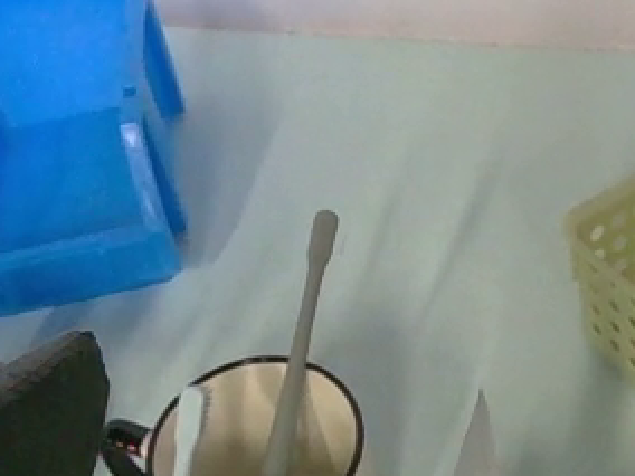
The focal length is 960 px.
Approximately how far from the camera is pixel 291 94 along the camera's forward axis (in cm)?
72.2

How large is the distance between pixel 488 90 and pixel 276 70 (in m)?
0.170

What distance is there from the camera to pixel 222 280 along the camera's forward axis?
0.596 meters

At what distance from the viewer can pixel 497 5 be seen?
29.70 inches

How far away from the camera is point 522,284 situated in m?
0.546

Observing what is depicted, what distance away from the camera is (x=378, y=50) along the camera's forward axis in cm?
74.4

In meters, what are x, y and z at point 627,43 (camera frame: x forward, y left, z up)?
(0.736, -0.243, 0.152)

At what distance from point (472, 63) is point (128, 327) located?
1.044 ft

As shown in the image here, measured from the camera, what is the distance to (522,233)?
22.57 inches

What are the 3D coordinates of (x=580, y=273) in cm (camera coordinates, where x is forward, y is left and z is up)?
(47.4, -13.2, -1.8)

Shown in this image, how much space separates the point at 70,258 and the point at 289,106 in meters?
0.215

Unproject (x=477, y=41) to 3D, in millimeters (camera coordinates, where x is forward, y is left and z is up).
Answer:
(784, -132, 162)

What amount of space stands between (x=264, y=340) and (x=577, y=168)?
22.7cm

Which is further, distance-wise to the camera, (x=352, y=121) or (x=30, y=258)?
(x=352, y=121)

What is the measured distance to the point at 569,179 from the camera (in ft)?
1.969

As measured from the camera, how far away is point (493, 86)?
2.242 feet

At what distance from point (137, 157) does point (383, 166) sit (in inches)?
6.65

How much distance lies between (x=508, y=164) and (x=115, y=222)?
0.865 ft

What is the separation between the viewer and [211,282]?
1.954ft

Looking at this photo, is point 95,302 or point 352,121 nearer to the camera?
point 95,302
